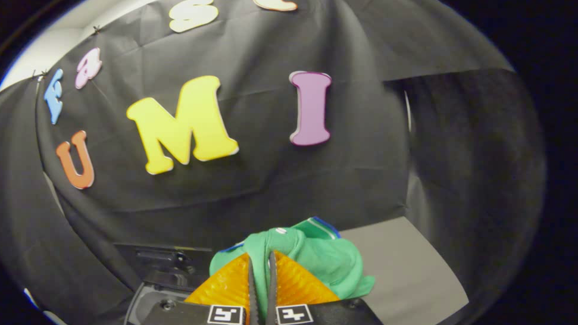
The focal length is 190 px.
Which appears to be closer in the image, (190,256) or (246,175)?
(190,256)

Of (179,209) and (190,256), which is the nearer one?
(190,256)

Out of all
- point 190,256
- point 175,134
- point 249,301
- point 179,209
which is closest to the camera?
point 249,301

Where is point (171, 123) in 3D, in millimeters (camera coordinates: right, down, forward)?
(-388, -160, 545)

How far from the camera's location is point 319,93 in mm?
598

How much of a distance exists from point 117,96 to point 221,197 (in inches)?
25.46

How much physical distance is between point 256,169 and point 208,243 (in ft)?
1.404

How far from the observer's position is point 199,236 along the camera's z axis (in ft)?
2.210

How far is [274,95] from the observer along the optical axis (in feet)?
1.910

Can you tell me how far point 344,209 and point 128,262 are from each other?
820 mm

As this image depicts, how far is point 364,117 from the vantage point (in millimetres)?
626

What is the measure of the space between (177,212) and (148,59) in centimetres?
71.0

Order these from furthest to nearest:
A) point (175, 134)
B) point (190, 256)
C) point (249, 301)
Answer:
point (175, 134)
point (190, 256)
point (249, 301)

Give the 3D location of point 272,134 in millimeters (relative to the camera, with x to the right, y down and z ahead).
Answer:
(-51, -106, 616)

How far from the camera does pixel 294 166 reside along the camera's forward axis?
2.151 ft

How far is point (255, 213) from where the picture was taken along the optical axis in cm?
68.2

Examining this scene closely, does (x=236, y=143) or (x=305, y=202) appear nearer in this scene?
(x=236, y=143)

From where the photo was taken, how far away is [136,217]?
615 mm

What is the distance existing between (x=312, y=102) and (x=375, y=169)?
361 mm

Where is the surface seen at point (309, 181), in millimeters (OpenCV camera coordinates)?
(73, 75, 677)

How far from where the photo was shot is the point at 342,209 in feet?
2.349

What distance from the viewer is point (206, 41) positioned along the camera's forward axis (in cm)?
49.3

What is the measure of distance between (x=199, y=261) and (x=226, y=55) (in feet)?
2.326
